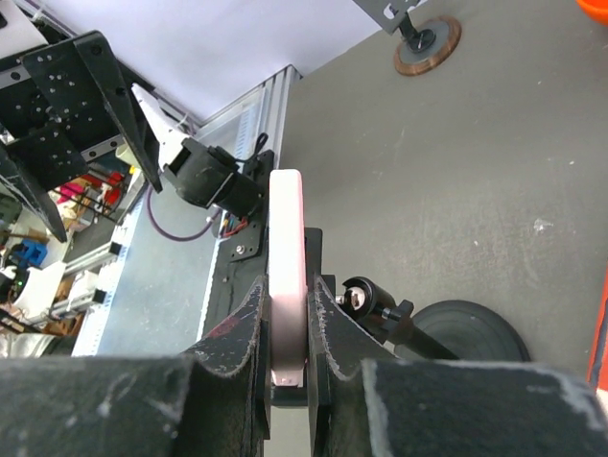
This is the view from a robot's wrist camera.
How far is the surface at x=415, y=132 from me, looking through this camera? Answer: 464 mm
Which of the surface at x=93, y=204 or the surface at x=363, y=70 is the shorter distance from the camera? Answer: the surface at x=363, y=70
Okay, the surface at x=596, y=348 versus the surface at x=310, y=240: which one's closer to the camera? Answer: the surface at x=310, y=240
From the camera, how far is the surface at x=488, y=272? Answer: 340 mm
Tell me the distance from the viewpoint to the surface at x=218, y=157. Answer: 522 mm
